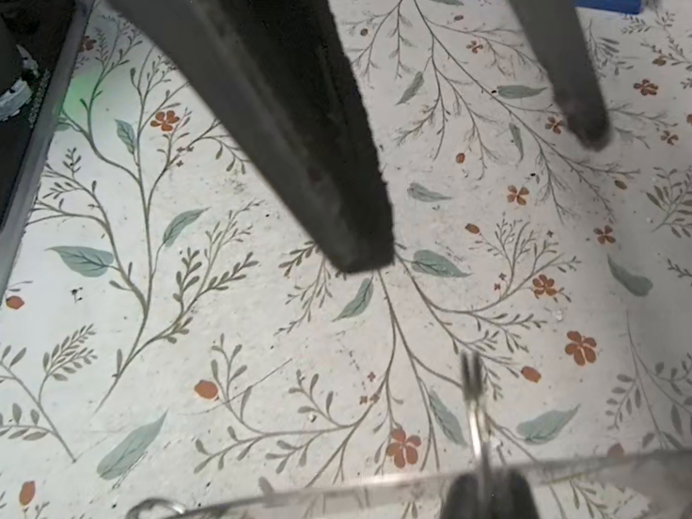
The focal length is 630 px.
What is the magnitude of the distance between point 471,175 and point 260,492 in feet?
0.610

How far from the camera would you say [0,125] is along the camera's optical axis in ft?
1.325

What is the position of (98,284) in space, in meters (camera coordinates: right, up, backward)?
(-0.115, -0.007, -0.352)

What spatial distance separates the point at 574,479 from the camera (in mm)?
269

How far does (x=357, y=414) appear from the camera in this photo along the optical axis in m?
0.303

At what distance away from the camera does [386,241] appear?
0.303 ft

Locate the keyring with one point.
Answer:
(648, 470)

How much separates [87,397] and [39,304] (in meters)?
0.056

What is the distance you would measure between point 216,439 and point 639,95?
31.6 centimetres

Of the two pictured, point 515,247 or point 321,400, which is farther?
point 515,247

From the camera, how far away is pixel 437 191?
1.198ft

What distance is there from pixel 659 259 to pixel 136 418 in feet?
0.865

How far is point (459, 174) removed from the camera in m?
0.369

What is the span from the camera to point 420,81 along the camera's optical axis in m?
0.415

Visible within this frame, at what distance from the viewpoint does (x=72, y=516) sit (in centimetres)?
29.6

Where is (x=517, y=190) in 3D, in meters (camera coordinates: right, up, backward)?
(0.101, 0.038, -0.360)

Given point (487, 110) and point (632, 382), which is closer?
point (632, 382)

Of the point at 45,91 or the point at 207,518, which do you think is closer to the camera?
the point at 207,518
